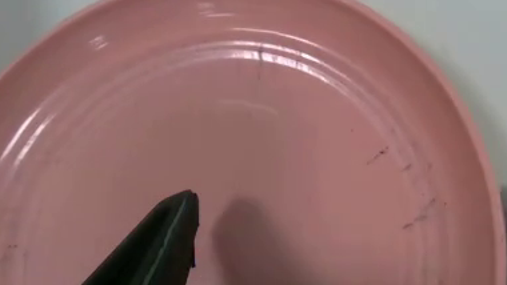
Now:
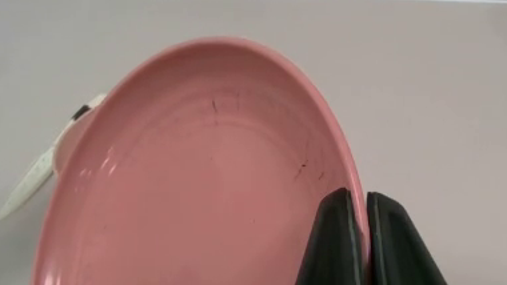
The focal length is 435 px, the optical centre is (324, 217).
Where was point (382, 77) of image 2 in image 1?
out of view
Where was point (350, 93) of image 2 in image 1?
out of view
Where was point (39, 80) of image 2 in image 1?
out of view
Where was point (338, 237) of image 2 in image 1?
on the gripper
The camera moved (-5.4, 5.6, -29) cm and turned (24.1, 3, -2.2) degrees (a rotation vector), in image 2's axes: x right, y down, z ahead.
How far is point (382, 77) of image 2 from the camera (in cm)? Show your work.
Match in image 1: out of view, so can't triangulate
Depth ≈ 57.7 cm
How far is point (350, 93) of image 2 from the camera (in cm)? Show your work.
Match in image 1: out of view, so can't triangulate
Depth ≈ 56.4 cm
